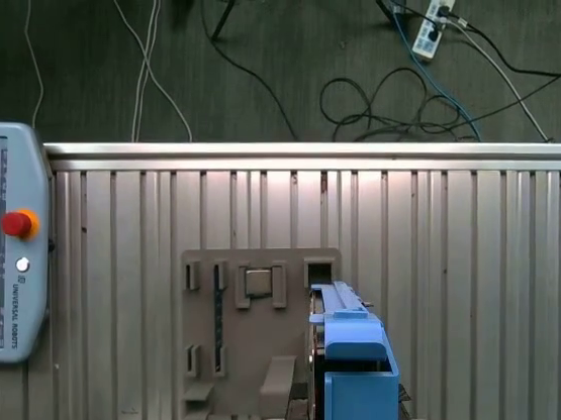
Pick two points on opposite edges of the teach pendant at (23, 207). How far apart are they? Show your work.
True size ≈ 29.1 cm
Edge pixels: (23, 124), (23, 359)
Size in pixels = 359 - 124 = 235 px
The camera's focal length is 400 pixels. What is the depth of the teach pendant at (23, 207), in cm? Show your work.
Distance = focal length · true size / size in pixels = 400 · 29.1 / 235 = 49.5 cm
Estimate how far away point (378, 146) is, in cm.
53.0
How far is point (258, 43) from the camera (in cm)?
136.1
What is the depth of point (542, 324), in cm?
53.5
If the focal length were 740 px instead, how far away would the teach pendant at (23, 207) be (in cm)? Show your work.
Distance = focal length · true size / size in pixels = 740 · 29.1 / 235 = 91.6 cm
